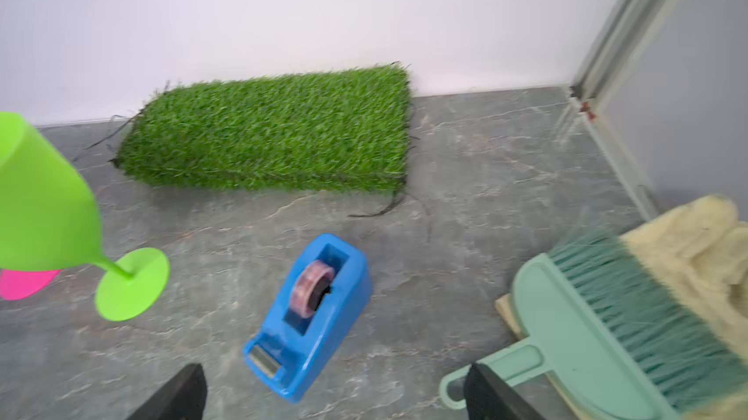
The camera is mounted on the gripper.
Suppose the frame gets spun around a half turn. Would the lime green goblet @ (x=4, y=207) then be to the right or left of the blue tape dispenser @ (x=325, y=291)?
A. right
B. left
A.
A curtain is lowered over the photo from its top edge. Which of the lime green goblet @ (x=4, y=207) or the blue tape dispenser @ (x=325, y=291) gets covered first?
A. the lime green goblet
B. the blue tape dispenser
A.
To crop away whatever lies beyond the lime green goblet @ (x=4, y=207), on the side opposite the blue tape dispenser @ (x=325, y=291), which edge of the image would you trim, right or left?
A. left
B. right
A.
